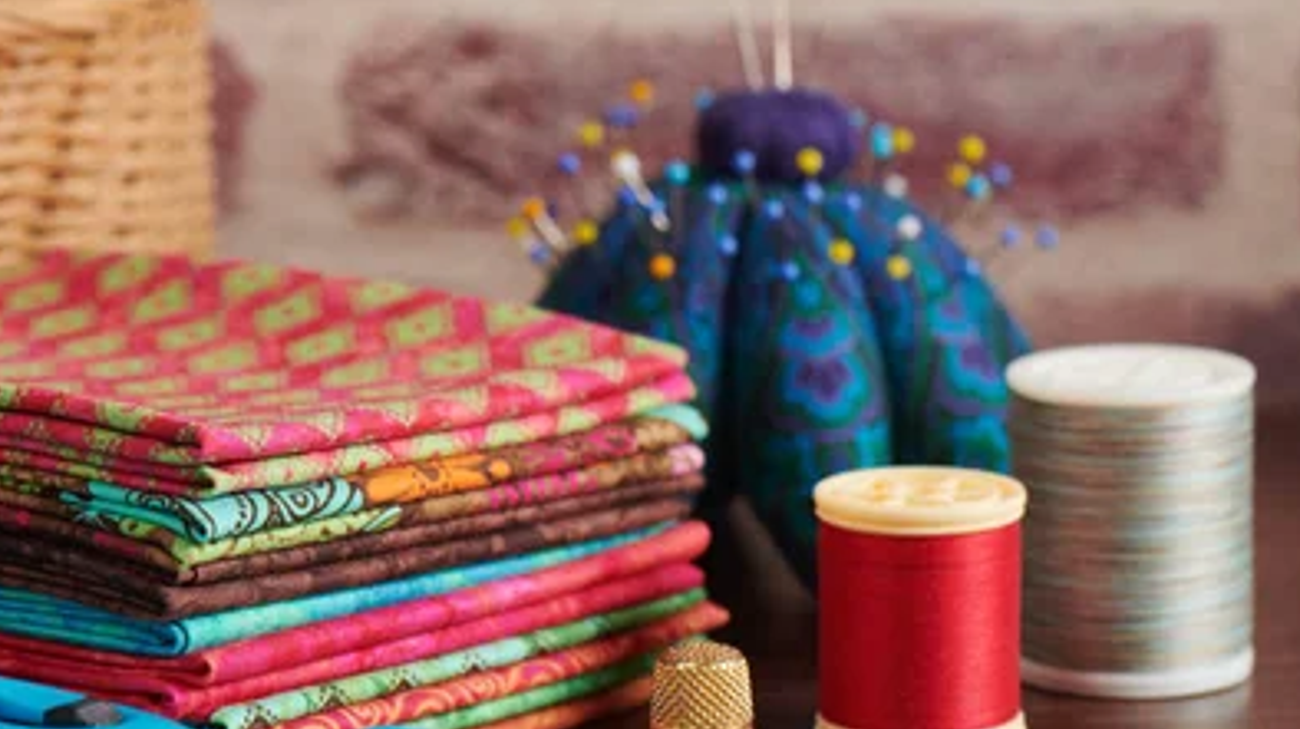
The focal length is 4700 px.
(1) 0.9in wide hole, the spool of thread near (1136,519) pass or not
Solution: no
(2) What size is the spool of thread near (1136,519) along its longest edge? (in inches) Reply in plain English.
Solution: The physical length of the spool of thread near (1136,519) comes to roughly 2.2in.
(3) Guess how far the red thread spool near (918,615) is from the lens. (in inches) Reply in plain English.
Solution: The red thread spool near (918,615) sits 27.4in from the camera.
